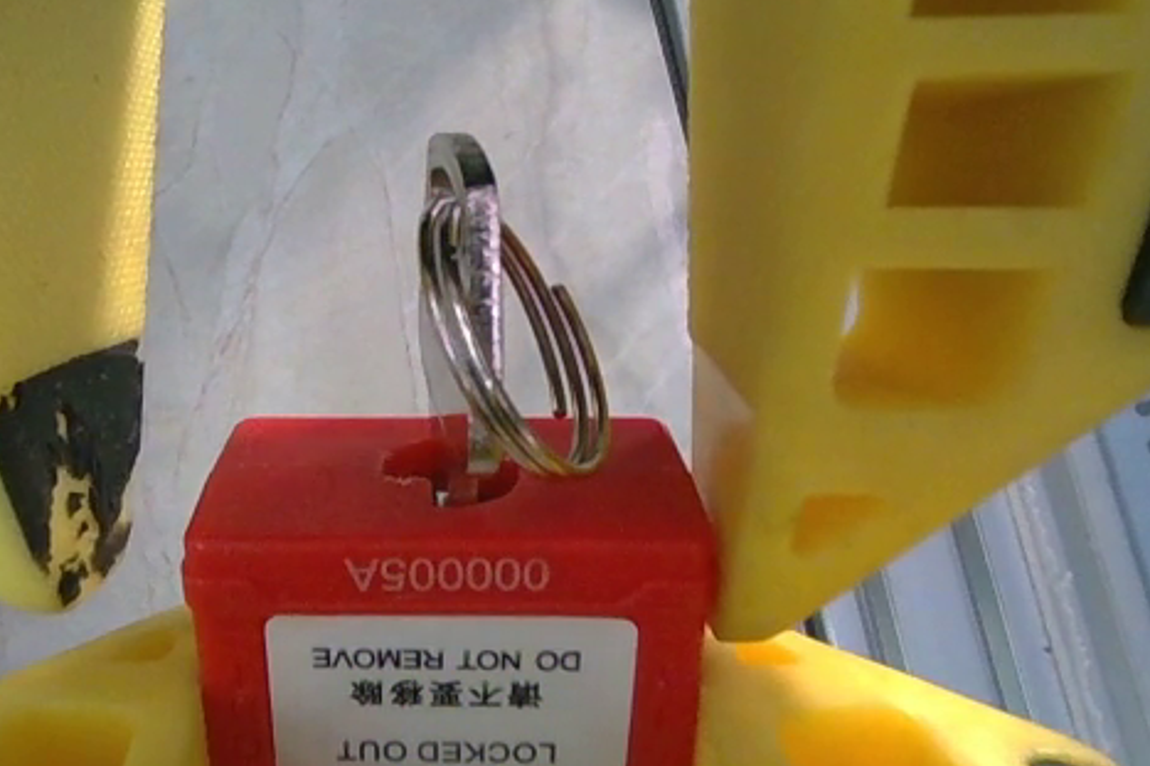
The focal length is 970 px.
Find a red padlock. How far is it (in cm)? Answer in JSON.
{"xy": [451, 695], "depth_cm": 7.0}
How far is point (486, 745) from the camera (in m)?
0.071
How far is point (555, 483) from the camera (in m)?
0.073
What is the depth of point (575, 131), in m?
0.291
